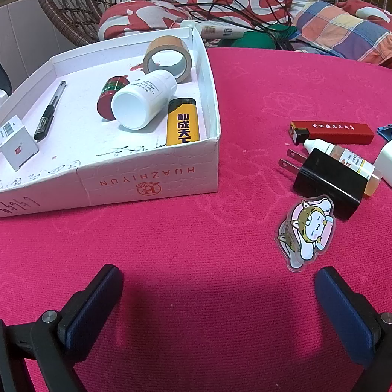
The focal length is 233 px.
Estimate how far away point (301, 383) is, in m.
0.081
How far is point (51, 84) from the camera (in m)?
0.265
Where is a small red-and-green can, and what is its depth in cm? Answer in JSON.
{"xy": [111, 90], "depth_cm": 17.1}
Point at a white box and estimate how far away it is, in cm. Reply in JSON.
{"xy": [146, 182], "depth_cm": 12.3}
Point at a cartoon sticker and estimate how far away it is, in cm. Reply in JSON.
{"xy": [307, 231], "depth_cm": 11.2}
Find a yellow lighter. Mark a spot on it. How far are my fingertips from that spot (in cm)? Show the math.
Where the fingertips would meet: pixel (218, 268), depth ≈ 13.1 cm
Yellow lighter: pixel (181, 127), depth ≈ 15.9 cm
Ahead = object depth − fingertip depth = 15.9 − 13.1 = 2.8 cm
Right of the fingertips ≈ -2.6 cm
Down from the fingertips ≈ -9.2 cm
Straight-line distance = √(ahead² + right² + down²) = √(2.8² + (-2.6)² + (-9.2)²) = 10.0 cm
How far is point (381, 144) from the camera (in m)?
0.177
